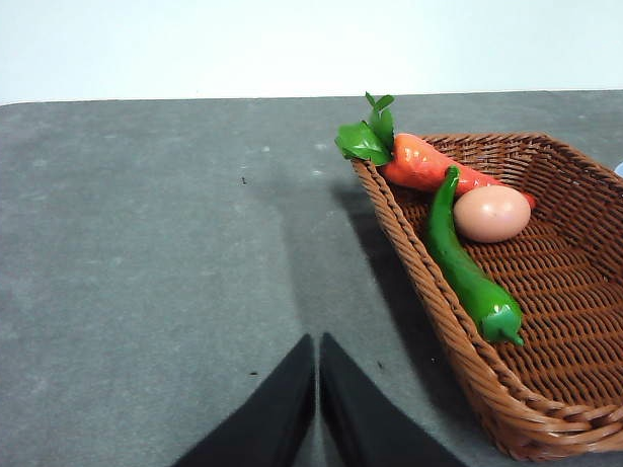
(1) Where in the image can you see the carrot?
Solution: (x=421, y=164)
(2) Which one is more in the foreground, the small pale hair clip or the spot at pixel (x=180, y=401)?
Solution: not in view
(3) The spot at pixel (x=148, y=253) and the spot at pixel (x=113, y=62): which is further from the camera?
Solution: spot at pixel (x=113, y=62)
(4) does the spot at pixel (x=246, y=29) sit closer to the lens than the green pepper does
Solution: no
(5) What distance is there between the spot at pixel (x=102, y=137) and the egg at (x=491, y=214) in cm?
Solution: 47.3
